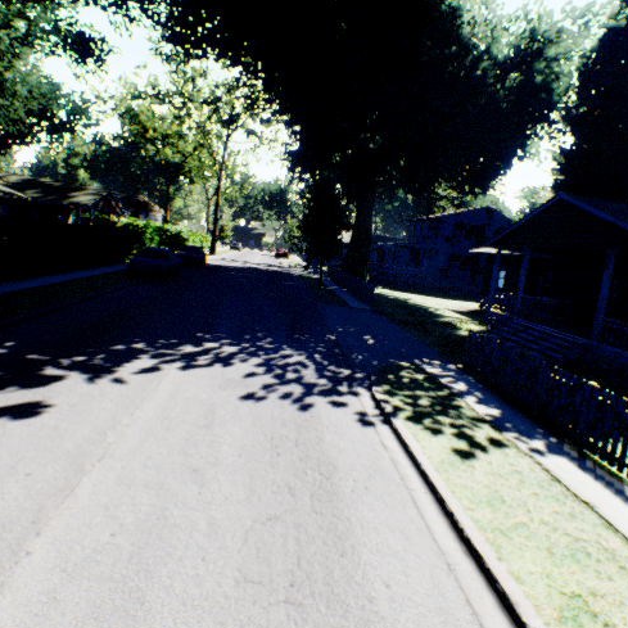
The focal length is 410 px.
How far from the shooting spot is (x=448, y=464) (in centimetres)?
628

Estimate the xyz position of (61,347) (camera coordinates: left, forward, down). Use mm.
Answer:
(5665, 9886, 711)

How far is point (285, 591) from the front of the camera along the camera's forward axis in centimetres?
390

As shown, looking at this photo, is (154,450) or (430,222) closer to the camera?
(154,450)

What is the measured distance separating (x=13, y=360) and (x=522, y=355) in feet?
35.8

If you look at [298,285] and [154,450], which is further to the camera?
[298,285]

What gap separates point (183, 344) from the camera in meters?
11.2

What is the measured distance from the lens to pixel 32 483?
503 centimetres

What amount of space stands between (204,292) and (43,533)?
17.3 metres

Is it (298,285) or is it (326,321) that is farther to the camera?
(298,285)

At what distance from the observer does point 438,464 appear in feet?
20.5

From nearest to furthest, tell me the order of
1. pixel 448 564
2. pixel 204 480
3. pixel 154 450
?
1. pixel 448 564
2. pixel 204 480
3. pixel 154 450

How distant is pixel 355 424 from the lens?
7.61 m

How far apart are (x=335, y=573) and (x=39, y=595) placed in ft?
8.12

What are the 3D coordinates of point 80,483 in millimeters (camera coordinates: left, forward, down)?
(2653, 5113, 1923)

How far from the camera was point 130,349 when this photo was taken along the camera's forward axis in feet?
33.8

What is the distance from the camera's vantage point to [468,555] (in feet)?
15.0

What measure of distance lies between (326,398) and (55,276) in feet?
52.3

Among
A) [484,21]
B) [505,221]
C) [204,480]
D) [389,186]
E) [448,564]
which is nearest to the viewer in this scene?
[448,564]

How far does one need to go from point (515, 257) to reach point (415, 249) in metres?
25.4

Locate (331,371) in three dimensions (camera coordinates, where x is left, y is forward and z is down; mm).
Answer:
(-501, 10487, 1426)

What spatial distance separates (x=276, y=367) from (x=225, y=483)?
4.93m

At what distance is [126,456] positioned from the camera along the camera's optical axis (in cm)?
576
